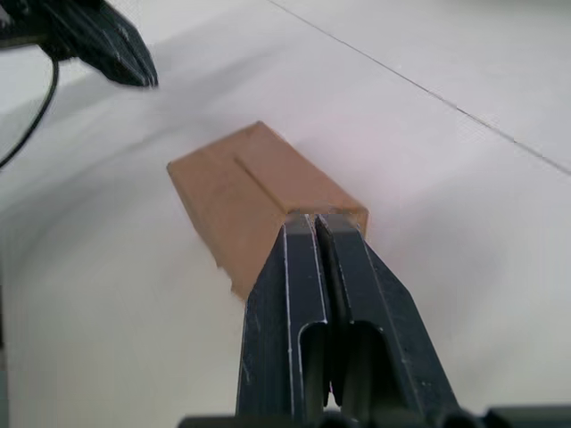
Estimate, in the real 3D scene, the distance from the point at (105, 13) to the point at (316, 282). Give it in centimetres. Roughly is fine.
20 centimetres.

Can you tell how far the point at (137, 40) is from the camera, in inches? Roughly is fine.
7 inches.

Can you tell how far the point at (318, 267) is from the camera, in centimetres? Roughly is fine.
7 centimetres.

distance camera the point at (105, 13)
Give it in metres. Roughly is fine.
0.19 metres.

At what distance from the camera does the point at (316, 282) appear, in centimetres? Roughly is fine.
6 centimetres.

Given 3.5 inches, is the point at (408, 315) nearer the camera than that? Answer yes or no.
Yes.

